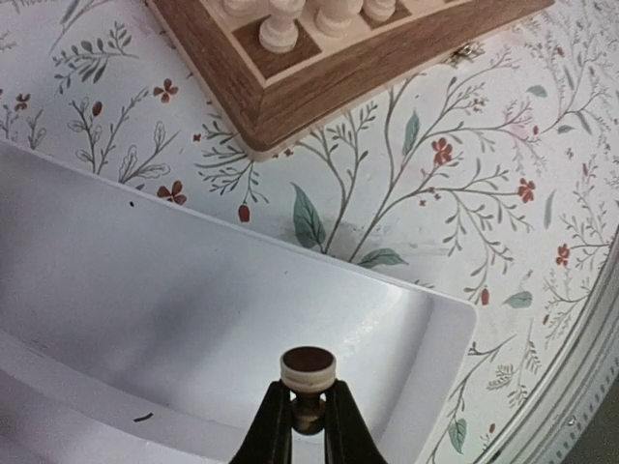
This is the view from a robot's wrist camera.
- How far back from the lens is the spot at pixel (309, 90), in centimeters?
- 13.5 cm
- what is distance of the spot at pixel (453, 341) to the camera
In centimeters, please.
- 14.4 cm
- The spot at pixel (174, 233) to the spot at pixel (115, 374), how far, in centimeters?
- 8.0 cm
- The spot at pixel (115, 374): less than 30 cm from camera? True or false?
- true
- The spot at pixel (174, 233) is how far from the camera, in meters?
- 0.145 m
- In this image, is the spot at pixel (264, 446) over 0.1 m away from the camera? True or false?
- false
